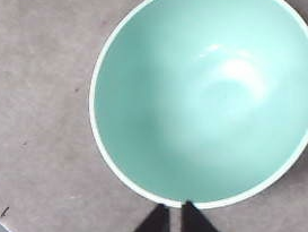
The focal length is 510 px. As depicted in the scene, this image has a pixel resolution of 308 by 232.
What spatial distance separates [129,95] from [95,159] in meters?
0.06

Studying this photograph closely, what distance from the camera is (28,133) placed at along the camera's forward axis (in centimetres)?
34.8

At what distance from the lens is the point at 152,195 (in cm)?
24.2

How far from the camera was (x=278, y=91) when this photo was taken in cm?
27.9

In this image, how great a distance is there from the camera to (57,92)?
0.35 meters

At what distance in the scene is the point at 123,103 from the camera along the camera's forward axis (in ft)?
0.92

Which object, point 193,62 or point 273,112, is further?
point 193,62

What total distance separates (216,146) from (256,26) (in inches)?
2.78

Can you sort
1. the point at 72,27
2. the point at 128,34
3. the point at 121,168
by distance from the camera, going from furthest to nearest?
1. the point at 72,27
2. the point at 128,34
3. the point at 121,168

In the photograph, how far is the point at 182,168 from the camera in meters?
0.28

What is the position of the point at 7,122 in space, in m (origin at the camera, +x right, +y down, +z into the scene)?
(-0.101, 0.005, 0.356)

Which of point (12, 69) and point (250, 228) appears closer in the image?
point (250, 228)

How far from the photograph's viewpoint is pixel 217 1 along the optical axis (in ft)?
0.87

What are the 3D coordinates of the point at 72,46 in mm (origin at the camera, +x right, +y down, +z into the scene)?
(-56, -48, 353)

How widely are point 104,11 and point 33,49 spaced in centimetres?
5.9

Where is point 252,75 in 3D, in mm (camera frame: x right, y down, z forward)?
(57, -24, 292)

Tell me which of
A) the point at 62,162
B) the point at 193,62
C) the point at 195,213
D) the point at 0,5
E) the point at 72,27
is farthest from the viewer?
the point at 0,5

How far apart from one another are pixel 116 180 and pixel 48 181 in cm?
4.8

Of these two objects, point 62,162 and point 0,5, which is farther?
point 0,5

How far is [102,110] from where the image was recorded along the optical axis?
26.4cm

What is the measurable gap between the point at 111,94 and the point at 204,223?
17.2 centimetres

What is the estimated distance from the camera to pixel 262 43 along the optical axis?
0.910 feet

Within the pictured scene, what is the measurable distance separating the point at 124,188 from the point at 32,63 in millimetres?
116
